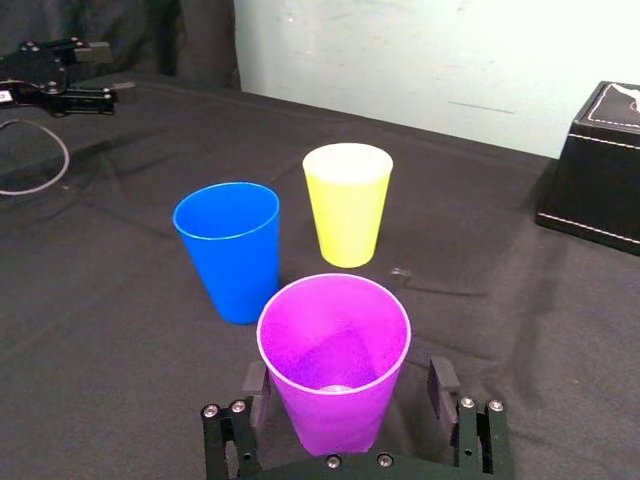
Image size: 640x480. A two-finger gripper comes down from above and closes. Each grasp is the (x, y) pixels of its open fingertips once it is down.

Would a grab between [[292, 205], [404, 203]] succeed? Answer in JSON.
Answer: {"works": true}

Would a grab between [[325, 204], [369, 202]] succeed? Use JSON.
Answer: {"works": false, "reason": "too_narrow"}

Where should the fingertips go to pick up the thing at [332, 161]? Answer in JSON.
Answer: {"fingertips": [[292, 197], [403, 197]]}

